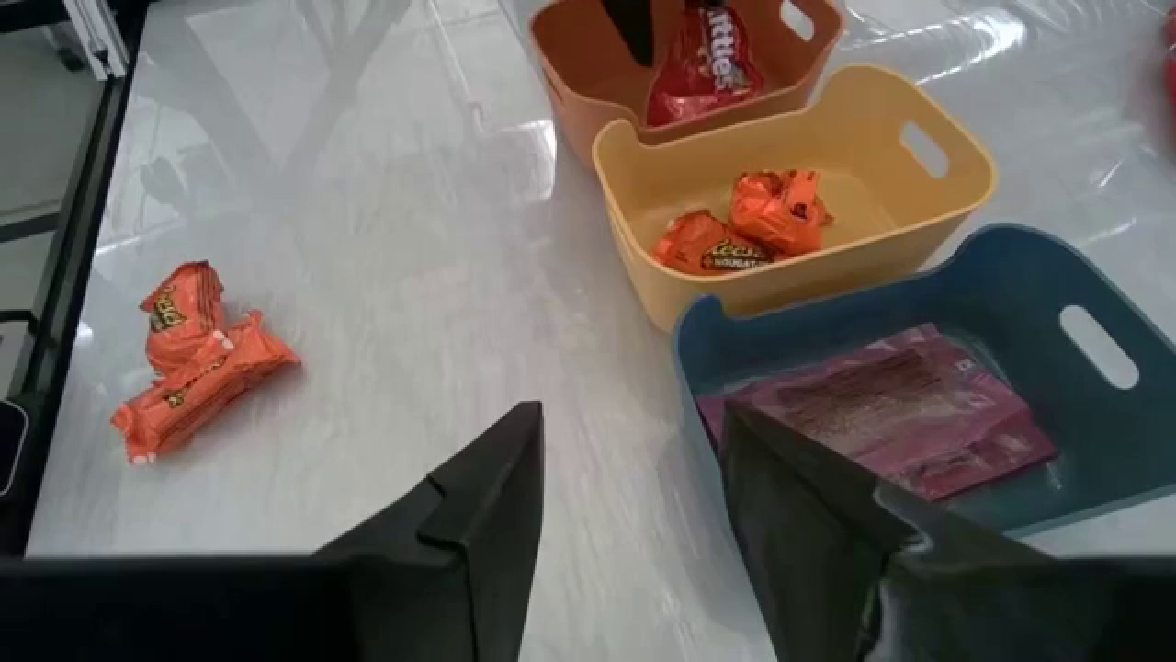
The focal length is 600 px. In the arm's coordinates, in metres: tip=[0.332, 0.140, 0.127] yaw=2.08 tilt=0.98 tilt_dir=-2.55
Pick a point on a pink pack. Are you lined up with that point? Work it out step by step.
Pink pack: at (890, 414)
Where the gripper would land, going straight down: (659, 588)
Error right in the image: about 0.094 m
Error up in the image: about 0.059 m
Image right, in the arm's axes = (cos(yaw), sin(yaw)) = (cos(2.08), sin(2.08)) = (-0.487, 0.873)
Image up, in the arm's axes = (-sin(yaw), cos(yaw)) = (-0.873, -0.487)
Move = error right * image right + error up * image up = 0.094 * (-0.487, 0.873) + 0.059 * (-0.873, -0.487) = (-0.097, 0.053) m
Goal = tip + move = (0.332, 0.140) + (-0.097, 0.053) = (0.235, 0.193) m
Length of the move = sqrt((-0.097)^2 + 0.053^2) = 0.111 m
Lined up (within 0.02 m)? 0.111 >= 0.02, so no
